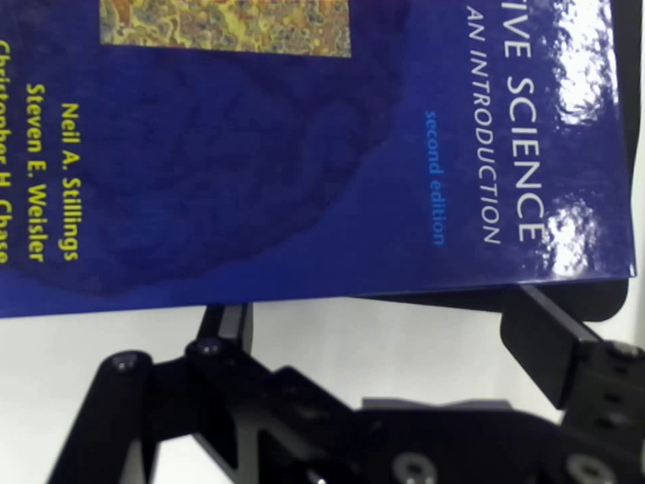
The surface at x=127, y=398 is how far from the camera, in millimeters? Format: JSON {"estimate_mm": 90}
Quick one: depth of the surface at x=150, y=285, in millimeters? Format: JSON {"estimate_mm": 126}
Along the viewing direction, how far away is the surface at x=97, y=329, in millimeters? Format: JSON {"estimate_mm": 155}
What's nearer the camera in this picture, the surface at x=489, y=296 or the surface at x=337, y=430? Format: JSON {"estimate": "surface at x=337, y=430"}
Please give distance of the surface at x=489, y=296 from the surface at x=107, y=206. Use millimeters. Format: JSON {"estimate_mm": 158}
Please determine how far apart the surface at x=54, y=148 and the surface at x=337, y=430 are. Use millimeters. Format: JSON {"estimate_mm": 104}
